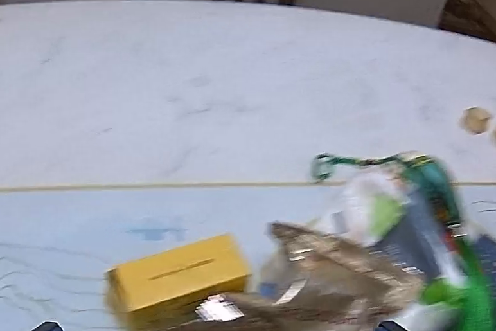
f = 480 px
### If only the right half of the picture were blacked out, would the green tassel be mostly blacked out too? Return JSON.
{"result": "yes"}

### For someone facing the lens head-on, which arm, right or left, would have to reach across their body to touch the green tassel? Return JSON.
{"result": "right"}

